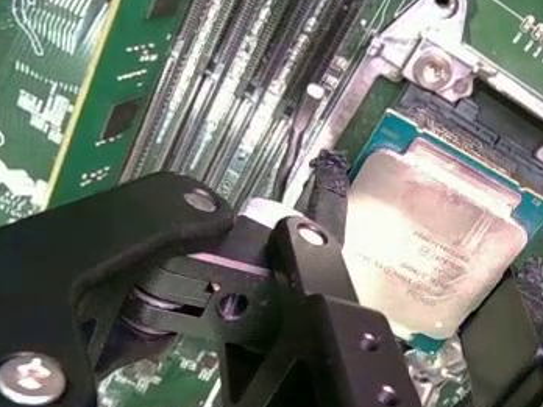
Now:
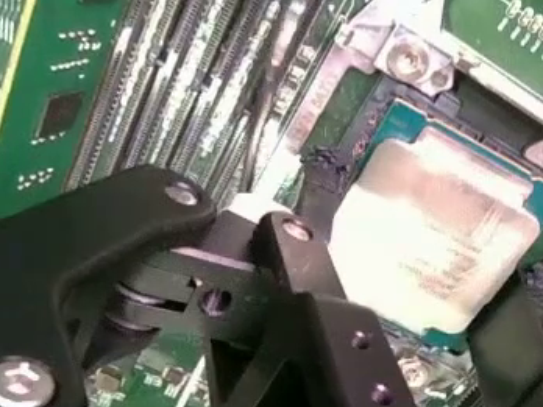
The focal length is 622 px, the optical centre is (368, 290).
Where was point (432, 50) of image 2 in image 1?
[454, 61]
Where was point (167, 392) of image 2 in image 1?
[201, 375]
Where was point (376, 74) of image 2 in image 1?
[403, 82]
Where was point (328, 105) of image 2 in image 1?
[358, 110]
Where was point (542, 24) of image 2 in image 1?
out of view
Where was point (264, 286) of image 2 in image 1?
moved
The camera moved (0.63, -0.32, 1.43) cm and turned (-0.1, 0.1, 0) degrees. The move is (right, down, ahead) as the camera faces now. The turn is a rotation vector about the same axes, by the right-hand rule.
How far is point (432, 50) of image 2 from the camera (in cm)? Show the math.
Match in image 1: (454, 61)
Lens distortion: small
Without the rotation = (454, 61) rotated by (0.1, -0.1, 0) degrees = (453, 60)
Parallax in x = 453 - 432 = 21 px
Pixels from centre = 453 - 368 = 85 px
Depth = (focal length × move right - pixels from centre × move ahead) / parallax = (622 × 0.63 - 85 × 1.43) / 21 = (391.86 - 121.55) / 21 = 270.31 / 21 = 12.9 cm
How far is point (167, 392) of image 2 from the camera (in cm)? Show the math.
Match in image 1: (201, 375)
Lens distortion: small
Without the rotation = (201, 375) rotated by (0.1, -0.1, 0) degrees = (200, 374)
Parallax in x = 200 - 167 = 33 px
Pixels from centre = 200 - 368 = -168 px
Depth = (focal length × move right - pixels from centre × move ahead) / parallax = (622 × 0.63 - (-168) × 1.43) / 33 = (391.86 - (-240.24)) / 33 = 632.1 / 33 = 19.2 cm
